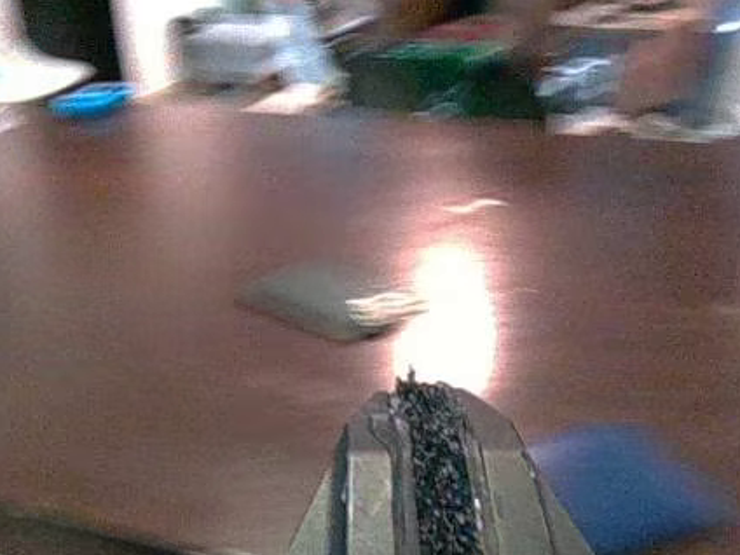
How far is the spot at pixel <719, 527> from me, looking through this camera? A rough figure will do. 30 cm
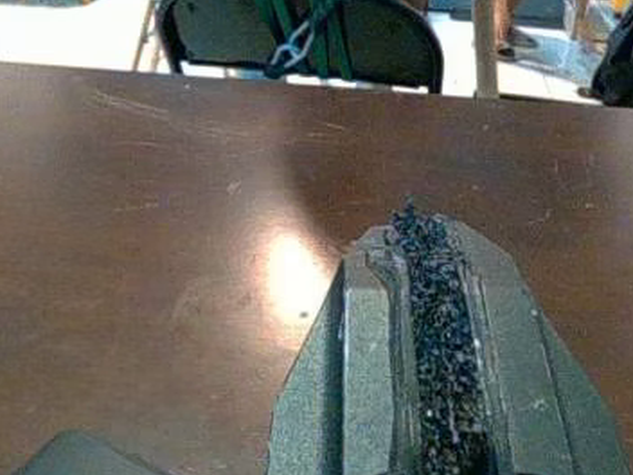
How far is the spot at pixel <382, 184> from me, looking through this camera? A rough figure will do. 52 cm
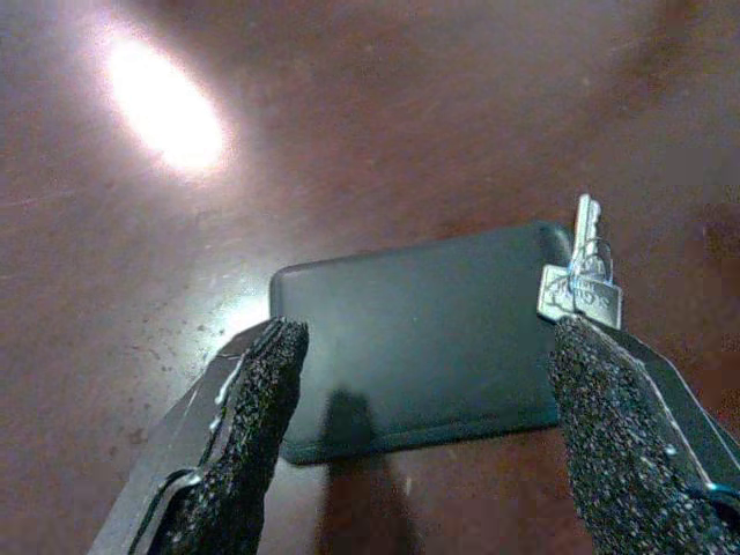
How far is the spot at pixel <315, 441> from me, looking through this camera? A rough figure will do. 13 cm
